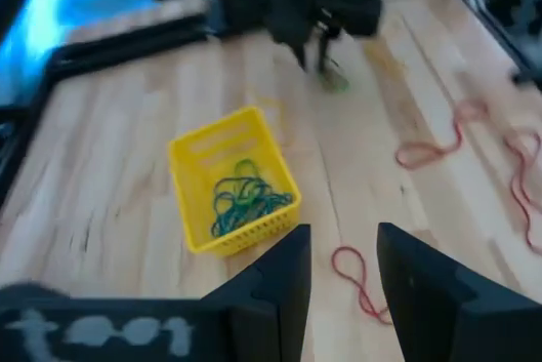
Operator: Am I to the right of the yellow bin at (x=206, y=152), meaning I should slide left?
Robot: Yes.
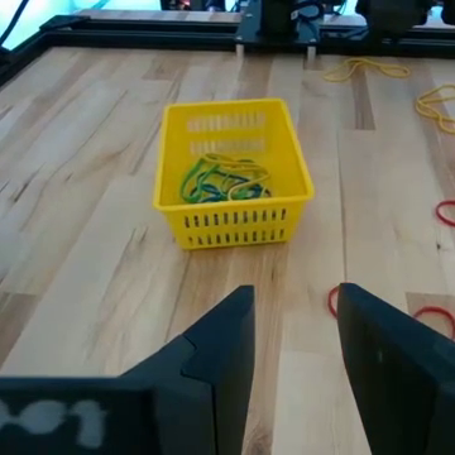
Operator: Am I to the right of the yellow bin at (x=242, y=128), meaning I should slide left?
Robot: Yes.
